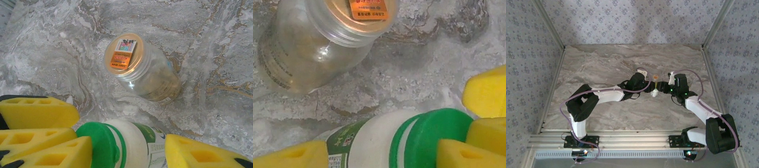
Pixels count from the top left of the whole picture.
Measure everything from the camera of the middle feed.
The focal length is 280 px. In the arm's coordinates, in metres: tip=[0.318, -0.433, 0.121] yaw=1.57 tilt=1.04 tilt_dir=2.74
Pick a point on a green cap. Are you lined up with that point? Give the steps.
Green cap: pixel (432, 143)
Spot straight below the gripper: (342, 162)
Error right in the image ≈ 0.015 m
Error up in the image ≈ 0.004 m
Image right, in the arm's axes = (cos(yaw), sin(yaw)) = (cos(1.57), sin(1.57)) = (0.001, 1.000)
Image up, in the arm's axes = (-sin(yaw), cos(yaw)) = (-1.000, 0.001)
Move = error right × image right + error up × image up = 0.015 × (0.001, 1.000) + 0.004 × (-1.000, 0.001) = (-0.004, 0.015) m
Target = tip + move = (0.318, -0.433) + (-0.004, 0.015) = (0.314, -0.418) m
Distance to move = √((-0.004)² + 0.015²) = 0.016 m
Lined up (within 0.02 m)? 0.016 < 0.02, so yes
